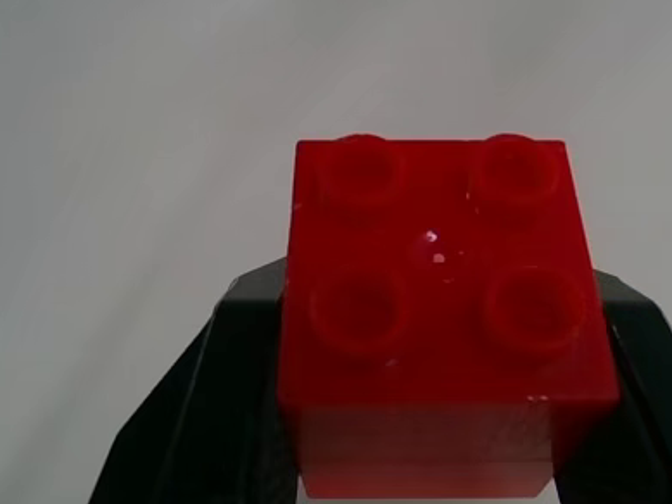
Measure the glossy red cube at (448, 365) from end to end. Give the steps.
Real size ≈ 4.4 cm
Endpoints: (448, 142), (448, 496)
Apparent size = 496 - 142 = 354 px
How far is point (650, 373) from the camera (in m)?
0.065
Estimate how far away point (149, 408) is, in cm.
6.4
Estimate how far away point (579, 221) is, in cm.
7.5
